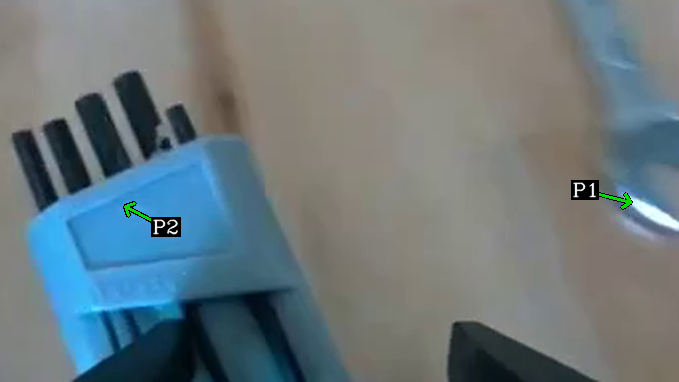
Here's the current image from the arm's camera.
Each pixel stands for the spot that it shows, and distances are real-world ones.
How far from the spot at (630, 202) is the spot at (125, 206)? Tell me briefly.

0.103 metres

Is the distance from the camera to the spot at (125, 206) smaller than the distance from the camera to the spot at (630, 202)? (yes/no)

Yes

